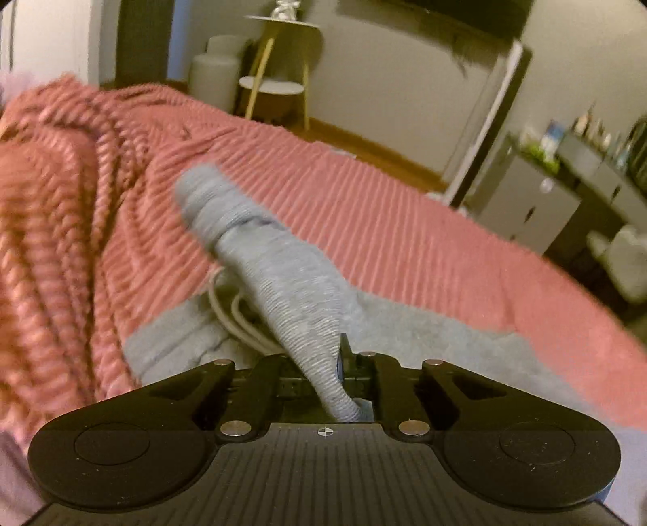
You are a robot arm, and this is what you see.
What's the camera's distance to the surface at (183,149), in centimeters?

approximately 39.7 cm

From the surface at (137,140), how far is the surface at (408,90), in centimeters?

approximately 160.4 cm

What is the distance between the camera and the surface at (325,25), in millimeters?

approximately 1396 mm

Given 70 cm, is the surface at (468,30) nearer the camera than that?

nope

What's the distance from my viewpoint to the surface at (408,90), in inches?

approximately 58.2 in

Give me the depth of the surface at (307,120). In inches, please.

approximately 70.1 in

